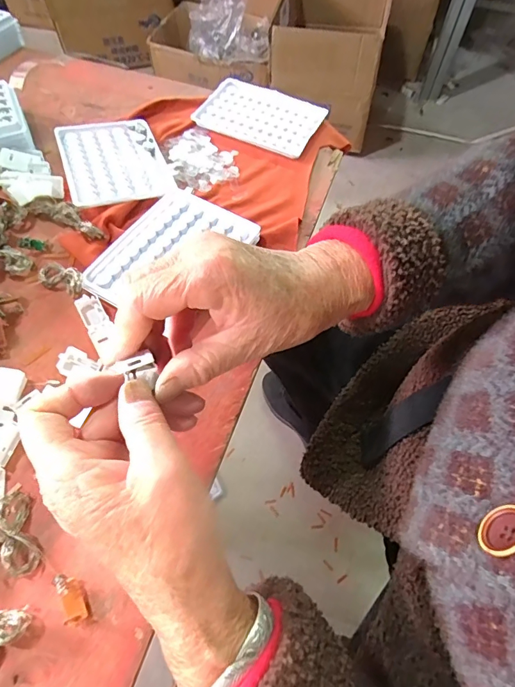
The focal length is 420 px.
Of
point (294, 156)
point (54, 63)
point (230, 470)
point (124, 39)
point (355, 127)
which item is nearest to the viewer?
point (294, 156)

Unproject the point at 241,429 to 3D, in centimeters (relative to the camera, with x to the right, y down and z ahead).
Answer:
(-3.1, 17.2, 84.6)

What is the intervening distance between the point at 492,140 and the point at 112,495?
5.384 feet

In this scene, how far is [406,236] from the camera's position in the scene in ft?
0.827

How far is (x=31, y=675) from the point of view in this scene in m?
0.224

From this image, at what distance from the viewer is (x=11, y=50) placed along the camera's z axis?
0.535 metres

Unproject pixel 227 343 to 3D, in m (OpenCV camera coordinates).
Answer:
(-0.016, 0.000, 0.223)

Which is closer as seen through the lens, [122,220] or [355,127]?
[122,220]

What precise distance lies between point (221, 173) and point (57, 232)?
169 mm

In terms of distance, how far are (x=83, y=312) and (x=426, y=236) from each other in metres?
0.253

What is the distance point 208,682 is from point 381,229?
23.8 centimetres

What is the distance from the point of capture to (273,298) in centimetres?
22.0

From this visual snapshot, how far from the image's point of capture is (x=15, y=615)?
0.754 feet

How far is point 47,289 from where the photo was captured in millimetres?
349

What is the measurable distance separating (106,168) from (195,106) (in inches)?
5.73

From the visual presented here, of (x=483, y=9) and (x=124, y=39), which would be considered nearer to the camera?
(x=124, y=39)

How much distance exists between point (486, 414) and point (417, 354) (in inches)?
8.73

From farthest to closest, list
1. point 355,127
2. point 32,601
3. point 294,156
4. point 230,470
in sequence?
point 355,127, point 230,470, point 294,156, point 32,601

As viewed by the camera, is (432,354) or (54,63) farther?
(54,63)

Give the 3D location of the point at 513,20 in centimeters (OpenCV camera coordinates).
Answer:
(100.9, -127.4, 166.9)

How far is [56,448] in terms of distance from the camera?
0.184 m

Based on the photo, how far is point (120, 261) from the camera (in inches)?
13.60

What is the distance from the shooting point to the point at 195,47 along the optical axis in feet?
4.197
